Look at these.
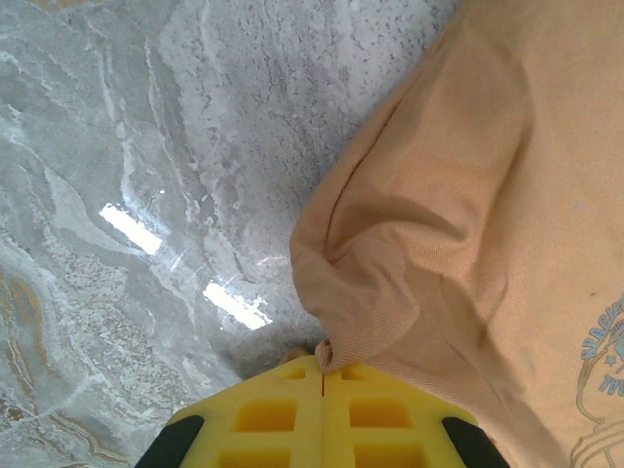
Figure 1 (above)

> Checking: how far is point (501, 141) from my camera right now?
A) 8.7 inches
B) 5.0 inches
B)
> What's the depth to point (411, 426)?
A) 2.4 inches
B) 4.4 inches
A)
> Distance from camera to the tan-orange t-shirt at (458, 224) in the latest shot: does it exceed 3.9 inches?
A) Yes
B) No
A)
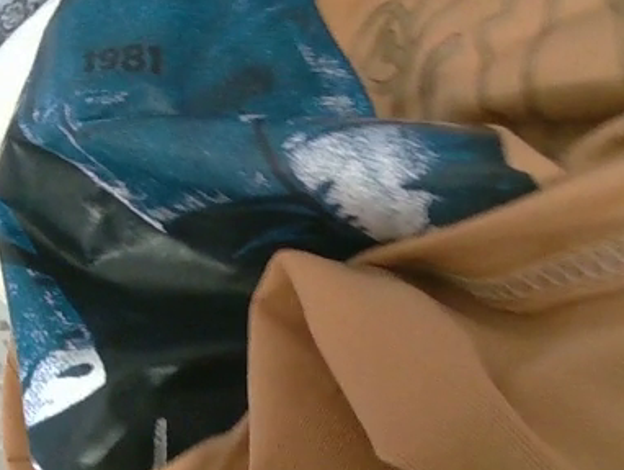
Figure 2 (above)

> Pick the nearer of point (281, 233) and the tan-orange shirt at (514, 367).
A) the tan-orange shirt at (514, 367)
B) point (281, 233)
A)
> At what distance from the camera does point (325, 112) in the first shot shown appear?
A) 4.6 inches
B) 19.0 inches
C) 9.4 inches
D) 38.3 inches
A)
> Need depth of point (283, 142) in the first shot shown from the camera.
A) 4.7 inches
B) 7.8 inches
A)
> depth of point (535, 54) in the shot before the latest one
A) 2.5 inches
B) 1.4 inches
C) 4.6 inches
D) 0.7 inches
C)
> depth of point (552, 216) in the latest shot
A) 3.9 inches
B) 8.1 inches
A)
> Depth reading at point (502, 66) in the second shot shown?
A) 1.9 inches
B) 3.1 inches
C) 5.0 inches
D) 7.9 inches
C)
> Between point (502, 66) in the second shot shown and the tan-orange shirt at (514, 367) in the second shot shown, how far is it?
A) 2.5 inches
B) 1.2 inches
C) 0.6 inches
A)
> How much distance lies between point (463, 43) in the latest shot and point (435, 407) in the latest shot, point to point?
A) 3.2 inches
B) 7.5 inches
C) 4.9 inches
A)
